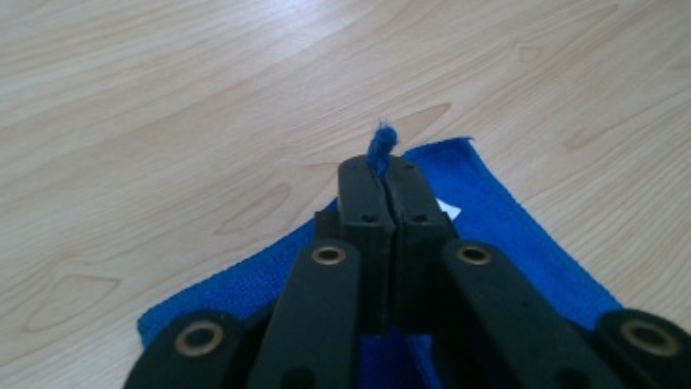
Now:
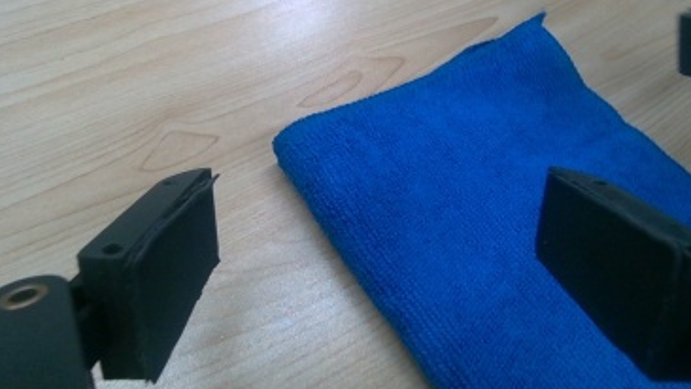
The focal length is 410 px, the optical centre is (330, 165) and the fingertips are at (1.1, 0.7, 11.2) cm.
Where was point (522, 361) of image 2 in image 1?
out of view
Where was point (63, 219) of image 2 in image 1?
out of view
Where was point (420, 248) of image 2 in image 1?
out of view
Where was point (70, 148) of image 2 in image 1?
out of view
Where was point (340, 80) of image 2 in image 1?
[266, 196]
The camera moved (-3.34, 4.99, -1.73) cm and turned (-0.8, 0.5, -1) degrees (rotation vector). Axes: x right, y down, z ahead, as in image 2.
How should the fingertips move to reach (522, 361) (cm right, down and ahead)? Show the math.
Same point in image 1: out of view, so can't triangulate
Depth by eye ≈ 12.9 cm
Right of the camera = (x − centre x) × depth ÷ focal length = (522 − 330) × 12.9 ÷ 410 = 6.0 cm
Down from the camera = (y − centre y) × depth ÷ focal length = (361 − 165) × 12.9 ÷ 410 = 6.2 cm
From the fingertips = (right, down, depth) − fingertips = (6.0, 6.2, 12.9) − (1.1, 0.7, 11.2) = (4.9, 5.5, 1.7) cm
Would closing now pinch that exact spot? no
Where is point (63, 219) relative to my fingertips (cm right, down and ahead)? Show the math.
Same point in image 1: out of view, so can't triangulate
Depth by eye ≈ 13.9 cm
Right of the camera ≈ -9.2 cm
Down from the camera ≈ 1.9 cm
From the fingertips = (right, down, depth) − fingertips = (-9.2, 1.9, 13.9) − (1.1, 0.7, 11.2) = (-10.3, 1.2, 2.7) cm
Would closing now pinch that exact spot? no
